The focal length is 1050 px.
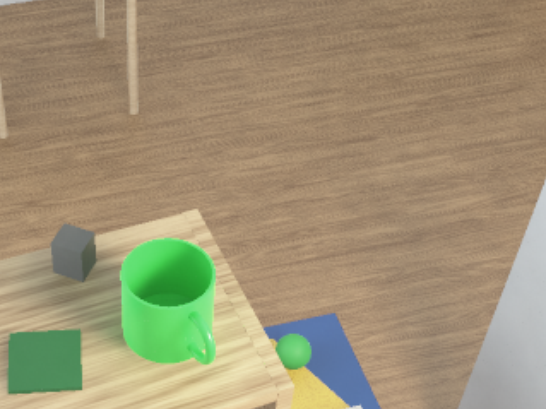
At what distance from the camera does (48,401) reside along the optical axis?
95.6 centimetres

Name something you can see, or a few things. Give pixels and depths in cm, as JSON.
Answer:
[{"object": "ball", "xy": [293, 351], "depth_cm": 162.0}, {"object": "tile", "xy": [45, 361], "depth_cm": 98.1}, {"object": "mug", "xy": [168, 284], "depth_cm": 104.7}]

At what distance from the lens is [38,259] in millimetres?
1079

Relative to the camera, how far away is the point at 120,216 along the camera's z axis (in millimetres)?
2731

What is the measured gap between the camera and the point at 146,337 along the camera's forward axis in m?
0.976

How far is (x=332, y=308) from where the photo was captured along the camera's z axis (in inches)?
101.12

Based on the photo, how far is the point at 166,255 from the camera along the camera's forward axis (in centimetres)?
101.6

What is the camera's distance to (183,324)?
37.85 inches

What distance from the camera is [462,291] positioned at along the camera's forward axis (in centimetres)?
264.4
